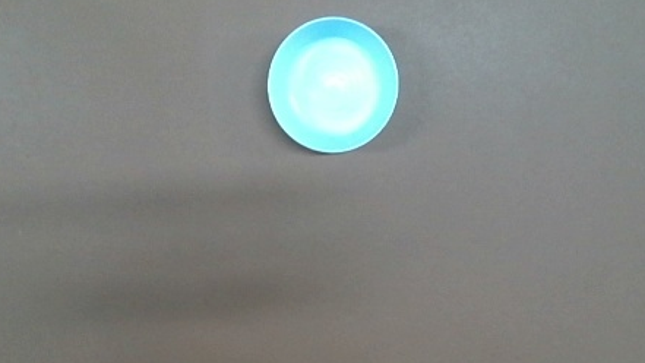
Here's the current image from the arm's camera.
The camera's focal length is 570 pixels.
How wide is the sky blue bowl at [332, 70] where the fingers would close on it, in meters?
0.119 meters

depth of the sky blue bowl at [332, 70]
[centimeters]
54.6 centimeters

